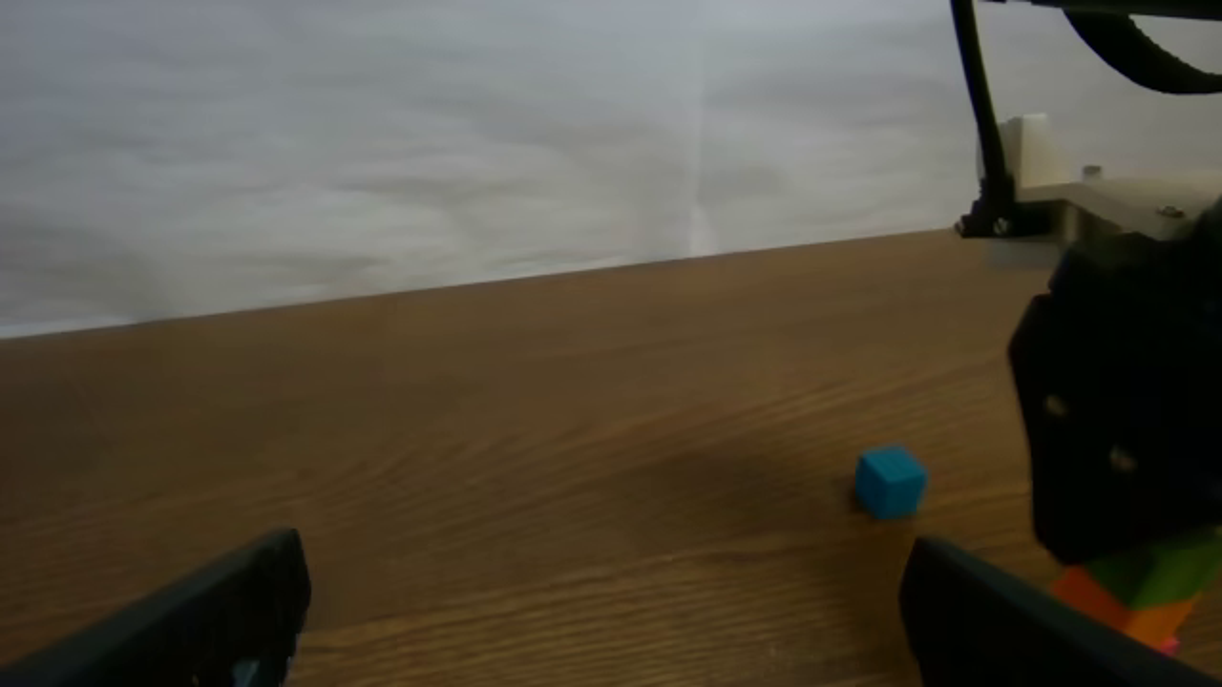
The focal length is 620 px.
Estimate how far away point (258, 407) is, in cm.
45.0
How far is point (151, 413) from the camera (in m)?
0.45
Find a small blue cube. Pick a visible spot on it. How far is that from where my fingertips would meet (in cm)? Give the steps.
Where the fingertips would meet: pixel (598, 573), depth ≈ 9.6 cm
Small blue cube: pixel (888, 481), depth ≈ 33.0 cm
Forward = object depth - fingertip depth = 33.0 - 9.6 = 23.4 cm
Right of the fingertips ≈ 15.6 cm
Down from the fingertips ≈ 3.8 cm
Distance = sqrt(forward^2 + right^2 + down^2) = sqrt(23.4^2 + 15.6^2 + 3.8^2) = 28.4 cm
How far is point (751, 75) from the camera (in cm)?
59.7
